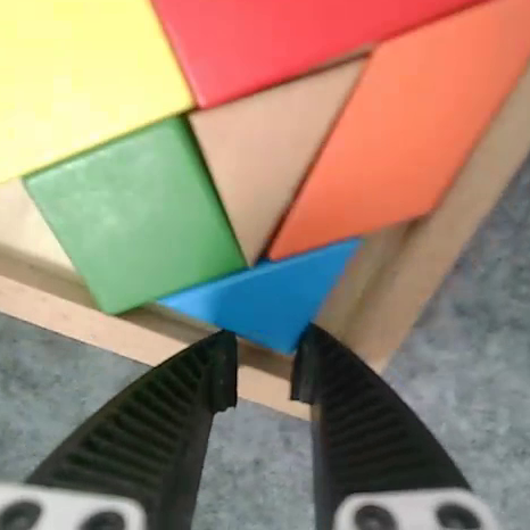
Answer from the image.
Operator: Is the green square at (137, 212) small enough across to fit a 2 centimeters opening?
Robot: no
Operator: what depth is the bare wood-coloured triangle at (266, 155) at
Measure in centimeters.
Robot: 10.5 centimeters
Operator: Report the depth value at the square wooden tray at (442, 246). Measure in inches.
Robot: 4.4 inches
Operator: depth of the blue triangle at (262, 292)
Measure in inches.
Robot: 4.7 inches
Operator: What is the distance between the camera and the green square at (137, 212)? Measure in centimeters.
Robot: 11.1 centimeters
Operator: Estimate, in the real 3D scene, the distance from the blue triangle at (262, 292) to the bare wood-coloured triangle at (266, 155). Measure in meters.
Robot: 0.033 meters
